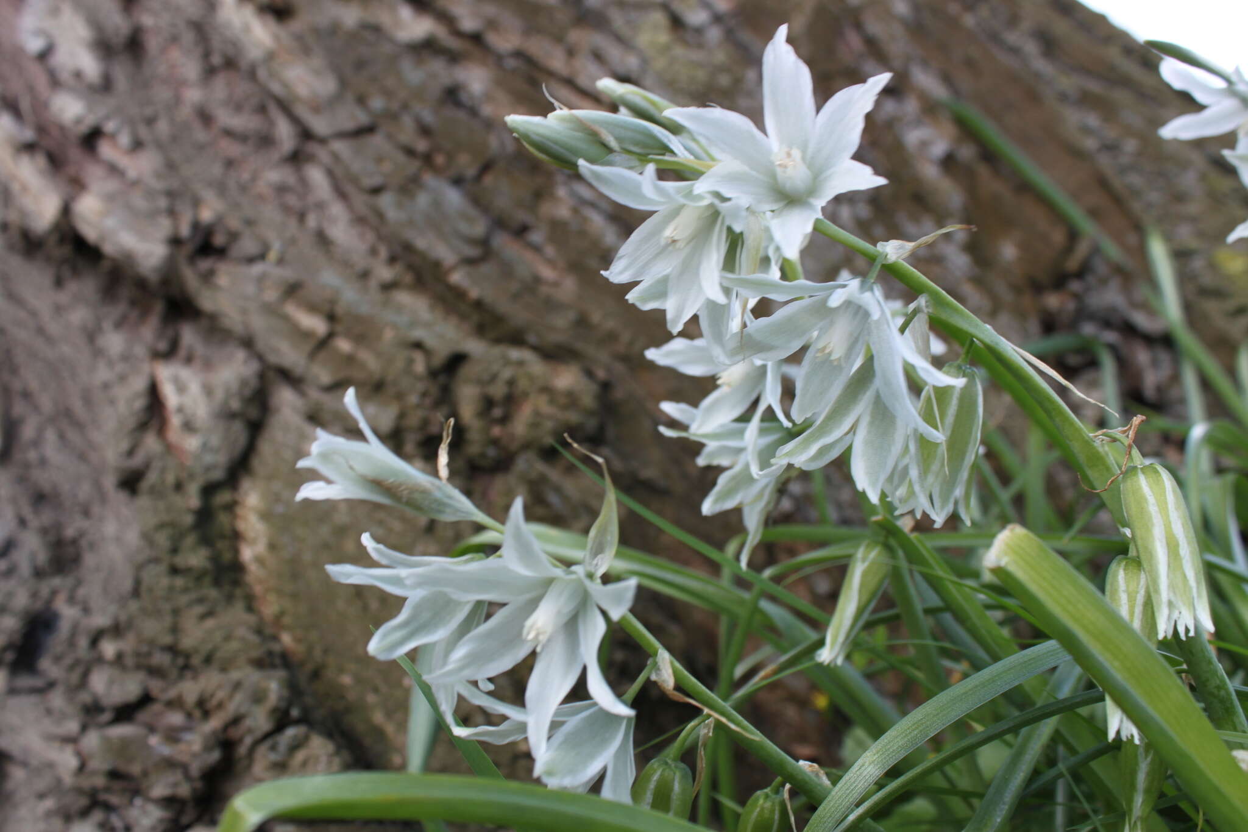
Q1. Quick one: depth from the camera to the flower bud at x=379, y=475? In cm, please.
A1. Approx. 15.2 cm

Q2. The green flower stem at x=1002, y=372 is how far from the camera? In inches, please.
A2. Approx. 6.6 in

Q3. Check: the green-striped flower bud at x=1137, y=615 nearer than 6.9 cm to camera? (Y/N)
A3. N

